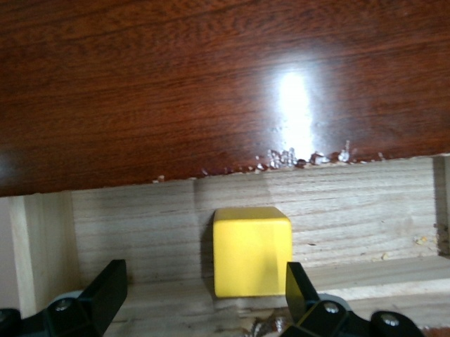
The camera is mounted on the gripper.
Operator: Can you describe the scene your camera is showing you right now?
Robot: I'm looking down at an open, pale wooden drawer with a yellow block inside it. A glossy reddish-brown wooden surface with a chipped edge covers the upper part of my view. Two black gripper fingers show at the bottom.
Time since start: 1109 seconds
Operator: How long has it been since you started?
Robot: 1109 seconds
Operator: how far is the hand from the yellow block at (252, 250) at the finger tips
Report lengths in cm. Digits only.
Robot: 2.9
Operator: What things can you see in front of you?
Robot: A yellow block, a wooden drawer, a glossy brown wooden surface and black gripper fingers.
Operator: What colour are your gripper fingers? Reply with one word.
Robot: Black
